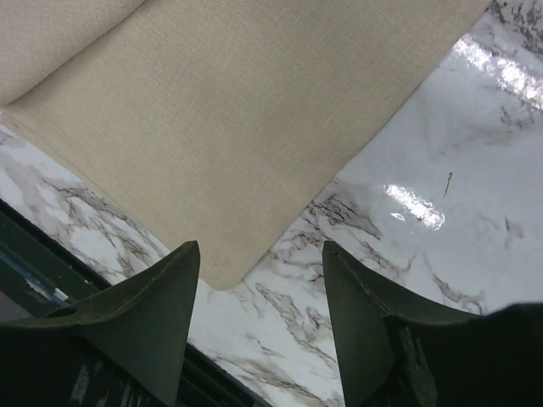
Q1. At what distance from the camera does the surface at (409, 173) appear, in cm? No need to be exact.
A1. 18

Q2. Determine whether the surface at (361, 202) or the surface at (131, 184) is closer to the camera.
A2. surface at (361, 202)

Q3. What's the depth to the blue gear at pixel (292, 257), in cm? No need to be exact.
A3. Not in frame

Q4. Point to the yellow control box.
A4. Not found

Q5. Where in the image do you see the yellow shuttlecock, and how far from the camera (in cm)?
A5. Not in frame

